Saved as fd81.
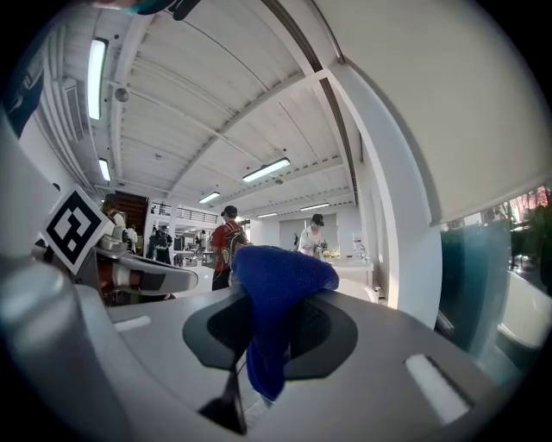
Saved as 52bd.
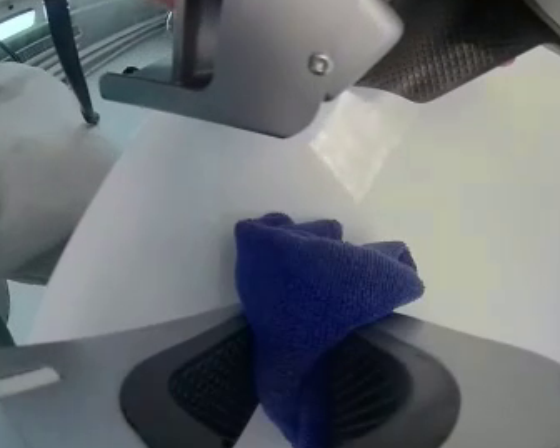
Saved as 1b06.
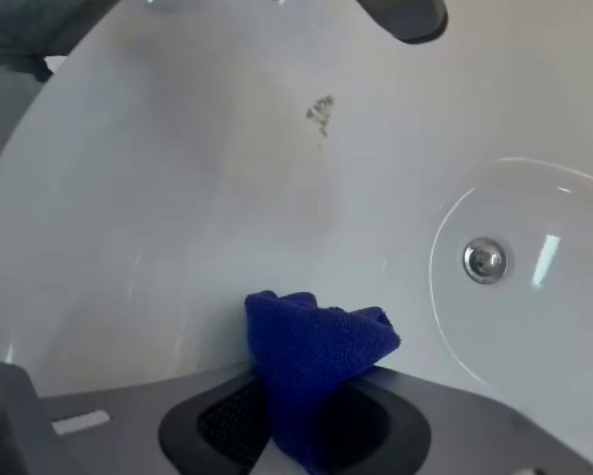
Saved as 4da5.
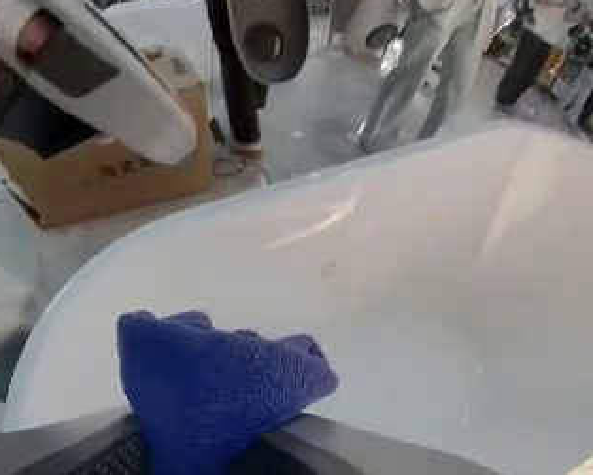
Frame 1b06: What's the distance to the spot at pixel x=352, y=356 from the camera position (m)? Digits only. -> 0.07
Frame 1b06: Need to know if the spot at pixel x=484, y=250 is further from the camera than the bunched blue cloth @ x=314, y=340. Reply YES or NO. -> YES.
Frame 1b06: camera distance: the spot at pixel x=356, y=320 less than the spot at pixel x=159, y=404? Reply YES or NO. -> NO.
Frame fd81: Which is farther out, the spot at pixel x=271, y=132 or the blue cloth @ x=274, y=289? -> spot at pixel x=271, y=132
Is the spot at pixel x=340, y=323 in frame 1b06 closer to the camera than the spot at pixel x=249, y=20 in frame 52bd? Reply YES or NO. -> NO.
